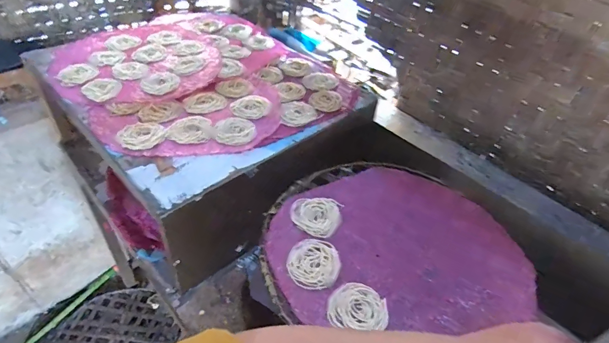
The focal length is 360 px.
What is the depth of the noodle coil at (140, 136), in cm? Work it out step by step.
Edge pixels: (115, 136), (165, 136)
Physical span ≈ 8.7 cm
Span in the image = 165 − 115 = 50 px
Distance = focal length × physical span ÷ span in the image = 360 × 8.7 ÷ 50 = 62.6 cm
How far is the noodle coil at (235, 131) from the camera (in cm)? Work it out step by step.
Edge pixels: (215, 131), (256, 131)
Physical span ≈ 7.6 cm
Span in the image = 256 − 215 = 41 px
Distance = focal length × physical span ÷ span in the image = 360 × 7.6 ÷ 41 = 66.7 cm
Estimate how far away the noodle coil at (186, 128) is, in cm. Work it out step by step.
Edge pixels: (166, 131), (212, 129)
Physical span ≈ 8.4 cm
Span in the image = √((212 − 166)² + (131 − 129)²) = 46 px
Distance = focal length × physical span ÷ span in the image = 360 × 8.4 ÷ 46 = 65.7 cm
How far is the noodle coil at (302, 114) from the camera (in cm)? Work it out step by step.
Edge pixels: (280, 115), (318, 115)
Physical span ≈ 7.6 cm
Span in the image = 318 − 280 = 38 px
Distance = focal length × physical span ÷ span in the image = 360 × 7.6 ÷ 38 = 72.0 cm
